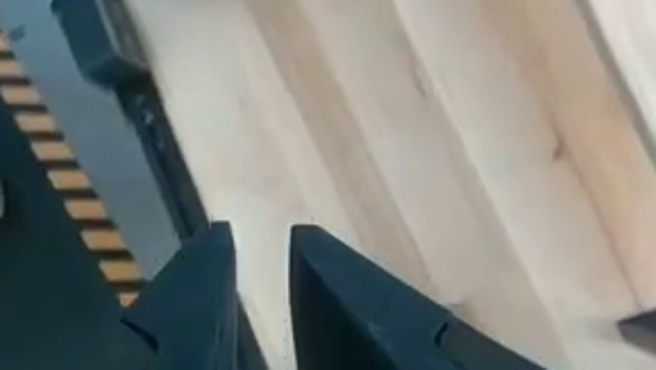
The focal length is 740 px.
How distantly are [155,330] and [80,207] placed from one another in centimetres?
125.4

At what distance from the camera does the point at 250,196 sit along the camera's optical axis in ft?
1.336

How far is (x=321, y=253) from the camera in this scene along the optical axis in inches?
3.78

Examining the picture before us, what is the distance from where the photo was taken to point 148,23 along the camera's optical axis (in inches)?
16.50

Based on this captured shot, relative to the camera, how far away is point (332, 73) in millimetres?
409

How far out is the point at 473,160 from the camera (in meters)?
0.400

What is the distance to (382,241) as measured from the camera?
0.400 metres

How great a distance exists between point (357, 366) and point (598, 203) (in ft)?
1.118

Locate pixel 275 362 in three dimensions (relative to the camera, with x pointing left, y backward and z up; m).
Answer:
(0.030, -0.399, -0.093)

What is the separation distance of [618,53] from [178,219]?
0.798 ft

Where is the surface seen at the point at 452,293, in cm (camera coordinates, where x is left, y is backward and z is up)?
(-6.1, -39.6, -5.4)

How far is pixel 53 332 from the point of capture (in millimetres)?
1237

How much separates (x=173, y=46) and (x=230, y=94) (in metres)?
0.045

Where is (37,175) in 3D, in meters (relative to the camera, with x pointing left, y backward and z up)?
(0.522, -1.265, 0.014)

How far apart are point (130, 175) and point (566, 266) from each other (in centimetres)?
98.4

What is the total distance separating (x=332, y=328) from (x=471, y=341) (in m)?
0.016

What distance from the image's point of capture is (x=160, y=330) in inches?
2.82

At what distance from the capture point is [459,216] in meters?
0.398
